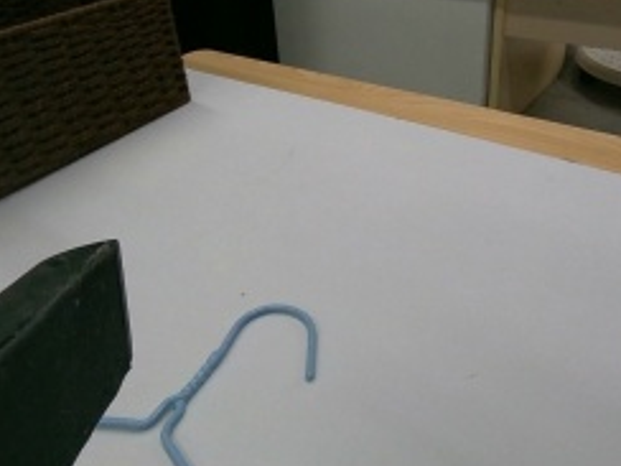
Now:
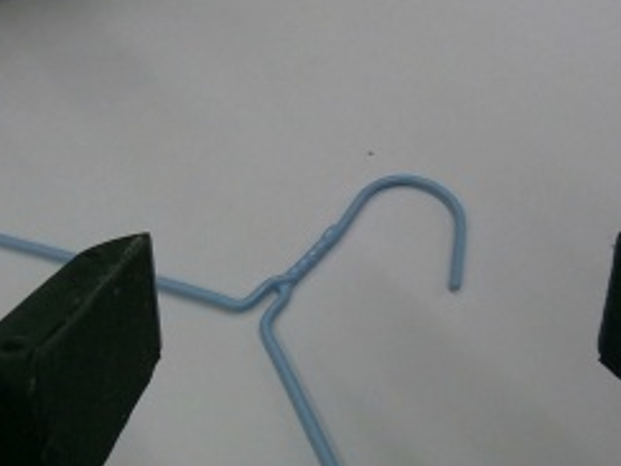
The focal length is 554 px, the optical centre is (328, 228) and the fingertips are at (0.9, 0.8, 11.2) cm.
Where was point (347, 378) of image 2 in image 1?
[232, 462]
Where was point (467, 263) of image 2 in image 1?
[319, 360]
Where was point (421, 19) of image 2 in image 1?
[279, 191]
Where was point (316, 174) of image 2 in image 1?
[202, 316]
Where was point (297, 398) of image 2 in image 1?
out of view
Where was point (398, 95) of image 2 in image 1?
[263, 248]
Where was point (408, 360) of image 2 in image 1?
[279, 439]
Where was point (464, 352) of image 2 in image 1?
[322, 425]
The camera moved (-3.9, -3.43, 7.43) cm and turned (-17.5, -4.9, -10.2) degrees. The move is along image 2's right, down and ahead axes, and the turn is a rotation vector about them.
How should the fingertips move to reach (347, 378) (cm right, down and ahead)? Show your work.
Match in image 1: (232, 462)
Lens distortion: small
With the camera's turn undone = (232, 462) rotated by (17.5, 4.9, 10.2) degrees = (263, 265)
Parallax in y = 265 − 378 = -113 px
Pixels from centre = 265 − 228 = 37 px
Depth = (focal length × move down − pixels from centre × move ahead) / parallax = (554 × (-3.43) − 37 × 7.43) / (-113) = (-1900.22 − 274.91) / (-113) = -2175.13 / (-113) = 19.2 cm
Right of the camera = (x − centre x) × depth / focal length = (347 − 328) × 19.2 / 554 = 0.7 cm
Down from the camera = (y − centre y) × depth / focal length = (378 − 228) × 19.2 / 554 = 5.2 cm
From the fingertips = (right, down, depth) − fingertips = (0.7, 5.2, 19.2) − (0.9, 0.8, 11.2) = (-0.2, 4.4, 8.0) cm
Between the fingers? no
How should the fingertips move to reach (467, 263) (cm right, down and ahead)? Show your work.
Match in image 1: (319, 360)
Lens distortion: small
With the camera's turn undone = (319, 360) rotated by (17.5, 4.9, 10.2) degrees = (358, 190)
Parallax in x = 358 − 467 = -109 px
Pixels from centre = 358 − 328 = 30 px
Depth = (focal length × move right − pixels from centre × move ahead) / parallax = (554 × (-3.9) − 30 × 7.43) / (-109) = (-2160.6 − 222.9) / (-109) = -2383.5 / (-109) = 21.9 cm
Right of the camera = (x − centre x) × depth / focal length = (467 − 328) × 21.9 / 554 = 5.5 cm
Down from the camera = (y − centre y) × depth / focal length = (263 − 228) × 21.9 / 554 = 1.4 cm
From the fingertips = (right, down, depth) − fingertips = (5.5, 1.4, 21.9) − (0.9, 0.8, 11.2) = (4.6, 0.6, 10.7) cm
Between the fingers? no
